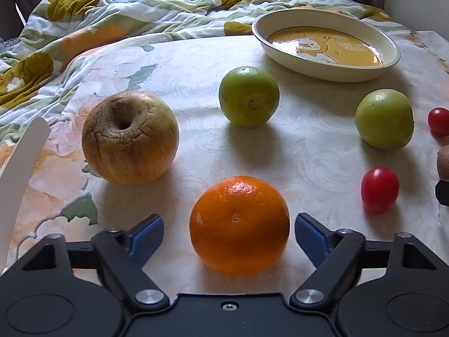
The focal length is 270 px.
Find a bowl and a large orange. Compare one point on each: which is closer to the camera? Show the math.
Bowl: at (315, 66), depth: about 25.0 cm
Large orange: at (238, 221), depth: about 13.0 cm
Comparison: 13.0 < 25.0
Closer to the camera: large orange
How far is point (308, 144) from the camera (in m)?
0.22
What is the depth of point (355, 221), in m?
0.17
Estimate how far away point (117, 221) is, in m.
0.18
